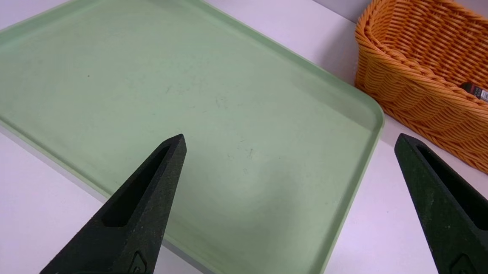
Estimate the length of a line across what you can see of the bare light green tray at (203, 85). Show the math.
Real size ≈ 38.4 cm
Edges: (10, 26), (344, 219)
Size in the image = √((344 - 10)² + (219 - 26)²) = 386 px
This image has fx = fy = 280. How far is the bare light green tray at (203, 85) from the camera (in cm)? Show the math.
Distance from the camera = focal length × real size / size in the image = 280 × 38.4 / 386 = 27.9 cm
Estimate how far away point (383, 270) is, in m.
0.244
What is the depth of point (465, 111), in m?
0.263
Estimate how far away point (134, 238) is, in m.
0.071
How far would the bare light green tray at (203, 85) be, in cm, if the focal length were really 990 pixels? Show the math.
Distance from the camera = focal length × real size / size in the image = 990 × 38.4 / 386 = 98.5 cm
